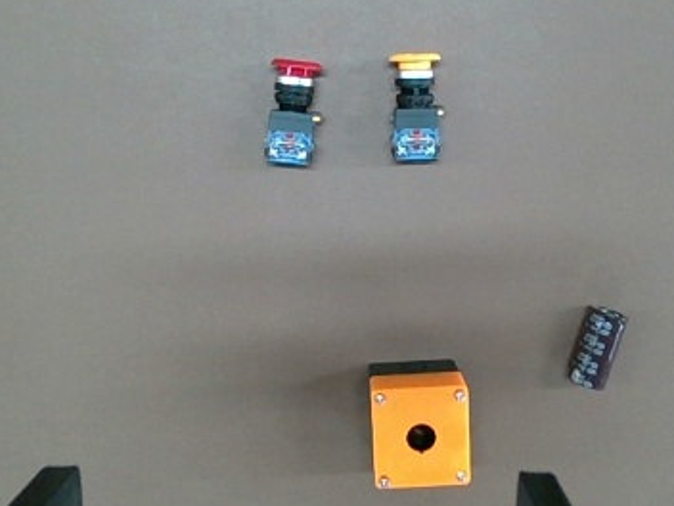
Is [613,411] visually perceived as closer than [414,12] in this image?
No

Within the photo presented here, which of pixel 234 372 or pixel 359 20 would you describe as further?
pixel 234 372

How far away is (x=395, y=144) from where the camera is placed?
1.810ft

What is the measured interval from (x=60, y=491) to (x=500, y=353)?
1.654 feet

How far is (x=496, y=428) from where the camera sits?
62.0 centimetres

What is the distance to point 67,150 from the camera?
58.2 cm

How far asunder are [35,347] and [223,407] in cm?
16.0

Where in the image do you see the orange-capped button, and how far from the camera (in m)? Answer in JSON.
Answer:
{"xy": [412, 108], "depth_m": 0.546}

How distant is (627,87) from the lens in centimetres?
56.7

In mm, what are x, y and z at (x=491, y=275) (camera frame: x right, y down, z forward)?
(125, 17, 596)

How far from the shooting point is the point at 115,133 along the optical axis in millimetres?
579

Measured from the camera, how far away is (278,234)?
1.944ft

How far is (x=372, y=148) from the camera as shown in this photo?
22.80 inches

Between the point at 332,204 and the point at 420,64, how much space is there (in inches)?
5.07

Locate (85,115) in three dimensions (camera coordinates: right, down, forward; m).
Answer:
(-0.196, -0.107, 0.577)

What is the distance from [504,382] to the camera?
613 millimetres

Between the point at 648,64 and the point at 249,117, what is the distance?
31.3 cm

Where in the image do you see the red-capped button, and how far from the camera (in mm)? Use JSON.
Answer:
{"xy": [295, 112], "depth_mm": 556}
